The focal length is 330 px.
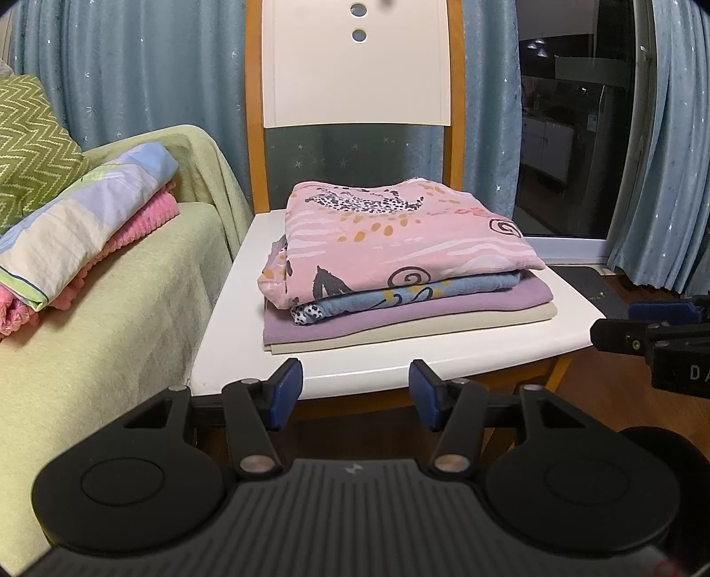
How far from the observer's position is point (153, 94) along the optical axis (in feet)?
2.109

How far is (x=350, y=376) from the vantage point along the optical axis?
0.761 feet

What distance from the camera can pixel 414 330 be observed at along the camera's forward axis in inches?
10.18

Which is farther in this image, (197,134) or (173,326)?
(197,134)

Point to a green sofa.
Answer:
(102,320)

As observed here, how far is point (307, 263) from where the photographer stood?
0.808ft

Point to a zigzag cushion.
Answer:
(31, 147)

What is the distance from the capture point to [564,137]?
3.953 ft

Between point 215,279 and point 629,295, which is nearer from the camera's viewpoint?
point 215,279

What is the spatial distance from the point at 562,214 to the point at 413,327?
58.53 inches

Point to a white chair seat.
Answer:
(382,369)

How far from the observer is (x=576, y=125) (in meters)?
1.158

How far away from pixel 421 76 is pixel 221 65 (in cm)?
49.1

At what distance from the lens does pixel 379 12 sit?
1.334 ft

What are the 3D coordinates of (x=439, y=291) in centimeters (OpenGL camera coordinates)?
(6.5, -0.2, -25.5)

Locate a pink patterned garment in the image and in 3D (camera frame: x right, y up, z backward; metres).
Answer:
[400, 240], at (0.035, 0.041, -0.272)

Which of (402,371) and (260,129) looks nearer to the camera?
(402,371)

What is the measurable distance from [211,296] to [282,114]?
1.135ft

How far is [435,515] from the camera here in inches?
1.77

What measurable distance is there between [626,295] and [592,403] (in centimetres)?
67.6

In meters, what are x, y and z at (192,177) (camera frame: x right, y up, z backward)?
(-0.358, 0.243, -0.623)
